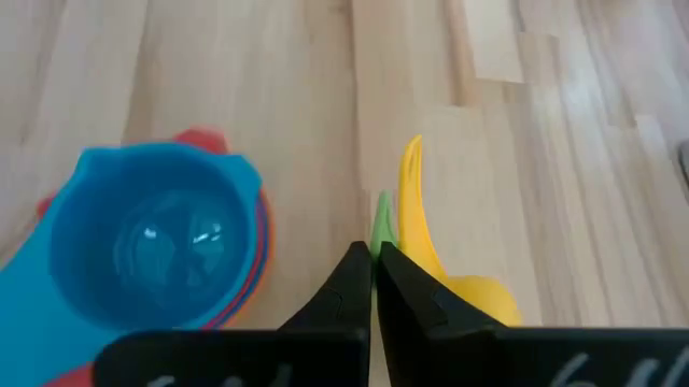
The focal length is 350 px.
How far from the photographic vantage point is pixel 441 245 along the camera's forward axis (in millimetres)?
215

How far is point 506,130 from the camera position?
251 millimetres

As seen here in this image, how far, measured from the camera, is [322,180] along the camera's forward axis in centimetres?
21.3

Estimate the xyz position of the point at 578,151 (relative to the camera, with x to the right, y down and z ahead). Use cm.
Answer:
(17.8, -3.3, 25.9)

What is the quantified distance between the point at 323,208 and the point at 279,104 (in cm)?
7.3

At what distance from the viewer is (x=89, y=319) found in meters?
0.11

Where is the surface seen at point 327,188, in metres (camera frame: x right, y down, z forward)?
(-0.007, -0.004, 0.212)

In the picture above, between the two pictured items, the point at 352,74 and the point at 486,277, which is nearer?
the point at 486,277

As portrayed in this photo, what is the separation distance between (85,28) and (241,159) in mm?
164

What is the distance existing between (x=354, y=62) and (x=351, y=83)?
0.02m

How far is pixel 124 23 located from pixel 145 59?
0.099 feet

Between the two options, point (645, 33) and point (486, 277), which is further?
point (645, 33)

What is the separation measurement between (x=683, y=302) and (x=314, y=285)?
0.829 ft

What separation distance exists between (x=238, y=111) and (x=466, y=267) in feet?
0.56

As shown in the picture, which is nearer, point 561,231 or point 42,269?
point 42,269

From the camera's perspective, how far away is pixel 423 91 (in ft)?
0.81

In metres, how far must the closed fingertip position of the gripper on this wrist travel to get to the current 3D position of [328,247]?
0.10

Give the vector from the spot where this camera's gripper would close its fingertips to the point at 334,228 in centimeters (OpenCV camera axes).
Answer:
(-1.4, 0.1, 9.7)

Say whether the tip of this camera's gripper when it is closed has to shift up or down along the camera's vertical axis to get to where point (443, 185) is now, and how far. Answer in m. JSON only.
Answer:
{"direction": "up", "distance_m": 0.025}

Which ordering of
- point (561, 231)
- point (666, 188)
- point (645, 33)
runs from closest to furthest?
1. point (561, 231)
2. point (666, 188)
3. point (645, 33)

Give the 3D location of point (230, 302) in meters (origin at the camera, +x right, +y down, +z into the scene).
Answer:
(-0.040, 0.039, 0.127)

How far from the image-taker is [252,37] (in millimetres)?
234

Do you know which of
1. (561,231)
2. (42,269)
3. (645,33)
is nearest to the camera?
(42,269)

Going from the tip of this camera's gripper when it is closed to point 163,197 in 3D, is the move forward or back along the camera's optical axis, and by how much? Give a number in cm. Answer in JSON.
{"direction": "forward", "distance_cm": 4.2}

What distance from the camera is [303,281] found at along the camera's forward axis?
0.19 m

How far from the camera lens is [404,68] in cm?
25.0

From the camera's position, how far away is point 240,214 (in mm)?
137
